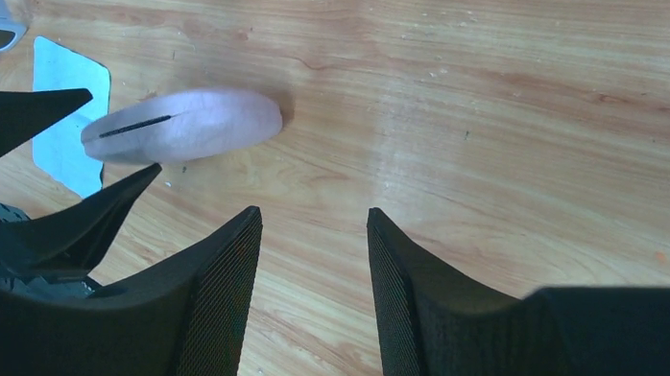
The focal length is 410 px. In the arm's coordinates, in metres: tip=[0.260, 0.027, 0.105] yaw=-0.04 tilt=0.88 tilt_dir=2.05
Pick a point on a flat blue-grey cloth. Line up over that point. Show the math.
Flat blue-grey cloth: pixel (71, 79)
Where the gripper would land: (405, 178)
Error right in the image: about -0.336 m
Error up in the image: about 0.066 m
Image right, in the arm's axes = (cos(yaw), sin(yaw)) = (cos(-0.04), sin(-0.04)) = (0.999, -0.040)
Image up, in the arm's axes = (-sin(yaw), cos(yaw)) = (0.040, 0.999)
Move = error right * image right + error up * image up = -0.336 * (0.999, -0.040) + 0.066 * (0.040, 0.999) = (-0.333, 0.079) m
New position = tip + move = (0.260, 0.027) + (-0.333, 0.079) = (-0.073, 0.106) m
Distance to move = sqrt((-0.333)^2 + 0.079^2) = 0.342 m
Lined up already (within 0.02 m)? 0.342 >= 0.02, so no
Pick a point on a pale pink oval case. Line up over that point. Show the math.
Pale pink oval case: pixel (185, 123)
Where the gripper would land: (405, 178)
Error right in the image: about -0.105 m
Error up in the image: about 0.030 m
Image right, in the arm's axes = (cos(yaw), sin(yaw)) = (cos(-0.04), sin(-0.04)) = (0.999, -0.040)
Image up, in the arm's axes = (-sin(yaw), cos(yaw)) = (0.040, 0.999)
Move = error right * image right + error up * image up = -0.105 * (0.999, -0.040) + 0.030 * (0.040, 0.999) = (-0.104, 0.034) m
New position = tip + move = (0.260, 0.027) + (-0.104, 0.034) = (0.156, 0.061) m
Distance to move = sqrt((-0.104)^2 + 0.034^2) = 0.109 m
Lined up already (within 0.02 m)? 0.109 >= 0.02, so no
